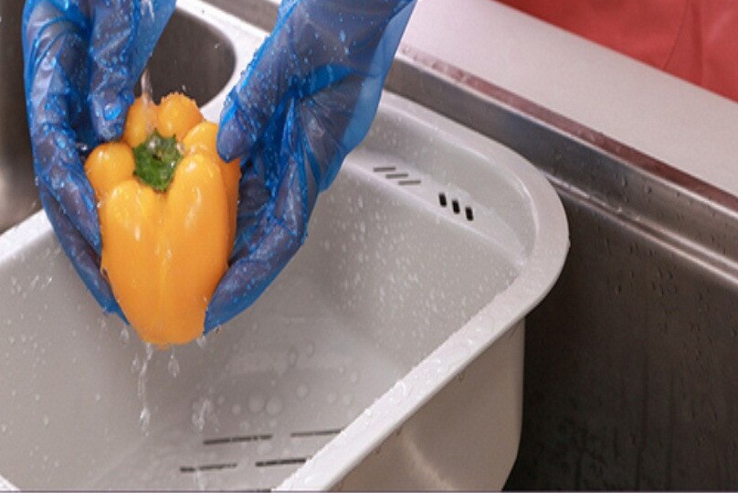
**Question:** From the camera's point of view, is the surface at (520, 125) more than 2000 mm away?
**Answer:** no

**Question:** Can you measure the surface at (282, 165) to the yellow bell pepper @ (163, 217)? Tell me briefly.
**Answer:** Straight line: 64 mm.

**Question:** Depth to the yellow bell pepper @ (163, 217), please. Tell me briefly.
**Answer:** Its depth is about 891 mm.

**Question:** distance from the surface at (585, 76) to the surface at (520, 125)? Tell me briefly.
**Answer:** My estimate is 48 mm.

